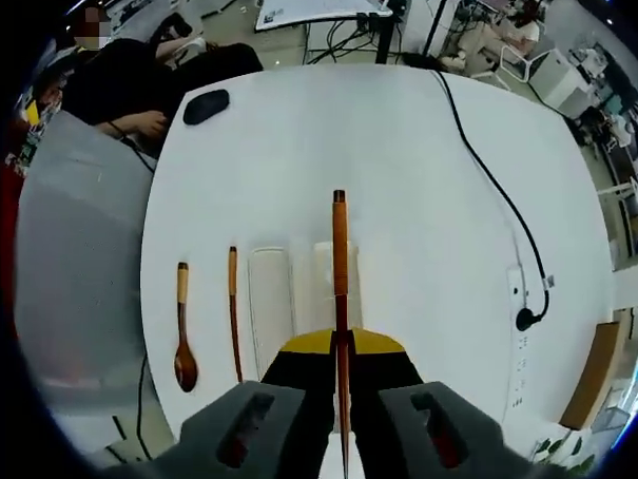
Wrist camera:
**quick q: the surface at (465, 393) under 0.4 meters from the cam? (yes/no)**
yes

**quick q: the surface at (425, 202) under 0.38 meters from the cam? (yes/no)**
yes

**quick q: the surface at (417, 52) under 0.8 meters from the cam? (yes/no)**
no

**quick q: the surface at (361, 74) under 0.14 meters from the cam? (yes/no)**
no

